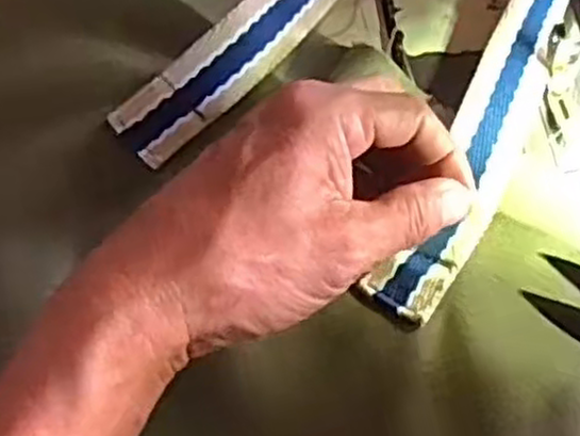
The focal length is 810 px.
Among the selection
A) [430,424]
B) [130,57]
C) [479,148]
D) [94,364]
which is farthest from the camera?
[130,57]

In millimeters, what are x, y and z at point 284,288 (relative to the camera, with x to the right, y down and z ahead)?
(-1, 20, 240)

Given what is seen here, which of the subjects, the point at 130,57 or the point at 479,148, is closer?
the point at 479,148

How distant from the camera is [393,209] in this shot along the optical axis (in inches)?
10.18

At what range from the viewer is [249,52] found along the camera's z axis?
341 millimetres

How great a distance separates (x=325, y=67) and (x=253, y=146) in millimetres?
117

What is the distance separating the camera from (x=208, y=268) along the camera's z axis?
0.232 m

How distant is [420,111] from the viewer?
27.1cm

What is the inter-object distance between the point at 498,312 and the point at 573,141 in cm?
8.9

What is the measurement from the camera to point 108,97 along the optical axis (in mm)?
349

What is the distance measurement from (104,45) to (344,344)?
0.166 metres

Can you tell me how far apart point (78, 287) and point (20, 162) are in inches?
4.90

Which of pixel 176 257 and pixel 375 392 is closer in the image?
pixel 176 257

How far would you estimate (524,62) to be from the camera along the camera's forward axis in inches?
13.10

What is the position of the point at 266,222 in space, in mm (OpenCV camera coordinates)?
(-6, 1, 238)

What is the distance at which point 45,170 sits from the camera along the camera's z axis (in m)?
0.341

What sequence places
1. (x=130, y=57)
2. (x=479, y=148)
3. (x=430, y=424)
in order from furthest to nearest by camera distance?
(x=130, y=57) → (x=479, y=148) → (x=430, y=424)

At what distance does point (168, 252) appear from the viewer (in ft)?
0.758

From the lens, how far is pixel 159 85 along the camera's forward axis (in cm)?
34.0

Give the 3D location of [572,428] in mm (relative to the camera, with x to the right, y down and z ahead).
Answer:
(100, 74, 282)

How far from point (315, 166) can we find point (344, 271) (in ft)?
0.108

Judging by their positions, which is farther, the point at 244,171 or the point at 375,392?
the point at 375,392

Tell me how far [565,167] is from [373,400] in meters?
0.127
